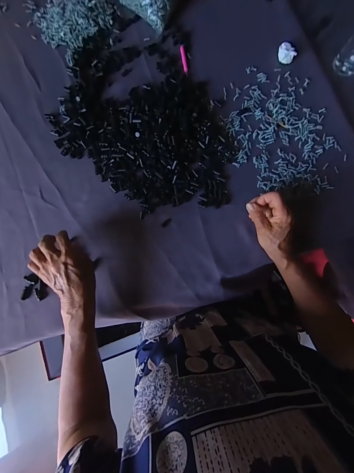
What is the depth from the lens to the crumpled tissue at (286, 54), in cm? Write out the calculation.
Edge pixels: (286, 41), (286, 64)
True size across the view ≈ 5.2 cm
Size in the image = 64 - 41 = 23 px
Focal length ≈ 220 px
Distance = focal length · true size / size in the image = 220 · 5.2 / 23 = 49.7 cm
